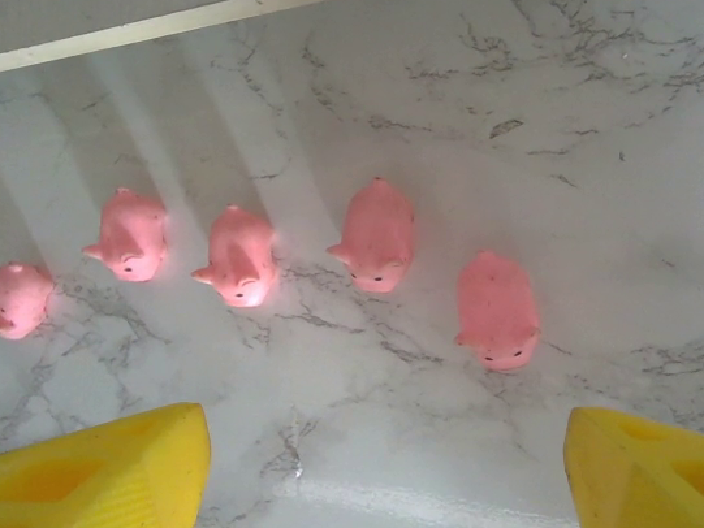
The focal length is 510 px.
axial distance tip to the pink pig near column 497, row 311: 10 centimeters.
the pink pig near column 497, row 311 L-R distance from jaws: Right by 4 centimeters.
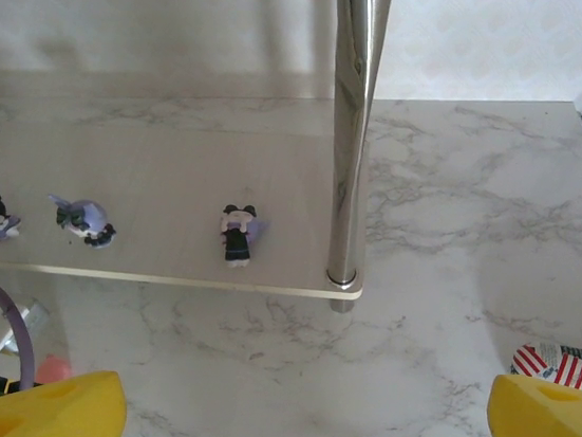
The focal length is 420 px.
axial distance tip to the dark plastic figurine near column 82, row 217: 28 centimeters.
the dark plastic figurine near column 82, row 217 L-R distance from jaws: Left by 20 centimeters.
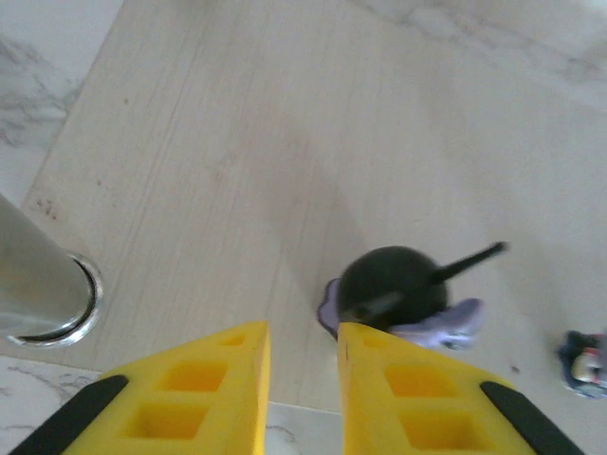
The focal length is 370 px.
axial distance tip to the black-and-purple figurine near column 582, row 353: 4 centimeters.
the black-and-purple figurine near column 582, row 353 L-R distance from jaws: Right by 11 centimeters.
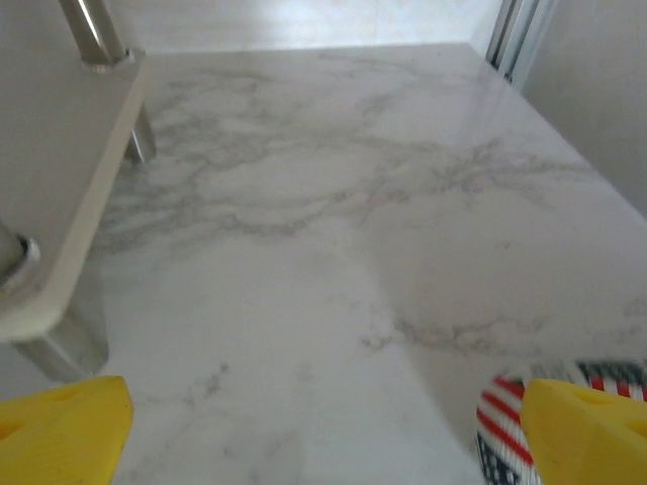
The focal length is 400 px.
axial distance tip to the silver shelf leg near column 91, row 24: 17 centimeters.
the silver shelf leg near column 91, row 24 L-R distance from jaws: Left by 13 centimeters.
